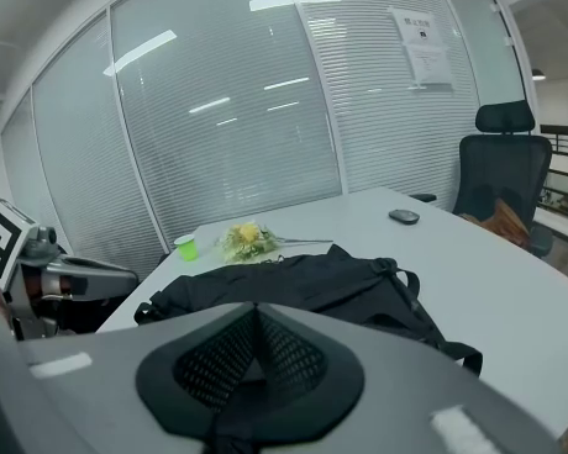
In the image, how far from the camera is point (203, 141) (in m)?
0.82

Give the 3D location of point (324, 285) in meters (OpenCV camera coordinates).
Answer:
(0.064, 0.092, 0.290)

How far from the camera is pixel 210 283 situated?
36.4 cm

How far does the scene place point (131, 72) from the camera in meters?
0.63

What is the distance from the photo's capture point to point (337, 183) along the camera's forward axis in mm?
927

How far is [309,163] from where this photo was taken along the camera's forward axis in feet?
2.91

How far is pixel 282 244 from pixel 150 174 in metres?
0.87

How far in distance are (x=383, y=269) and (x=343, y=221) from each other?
0.38 meters

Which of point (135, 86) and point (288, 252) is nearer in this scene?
point (288, 252)

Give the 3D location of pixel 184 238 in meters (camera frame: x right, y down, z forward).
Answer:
(-0.339, 0.044, 0.582)

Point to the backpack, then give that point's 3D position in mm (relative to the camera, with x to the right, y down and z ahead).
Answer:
(310, 278), at (46, 87, 315)

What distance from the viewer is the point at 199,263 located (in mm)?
561

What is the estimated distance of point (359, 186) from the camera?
93.7 cm

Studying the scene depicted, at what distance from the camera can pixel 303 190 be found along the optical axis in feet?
3.06

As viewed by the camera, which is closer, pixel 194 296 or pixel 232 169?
pixel 194 296

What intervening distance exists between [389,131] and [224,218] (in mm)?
987

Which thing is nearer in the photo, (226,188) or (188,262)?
(188,262)

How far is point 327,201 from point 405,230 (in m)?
0.43
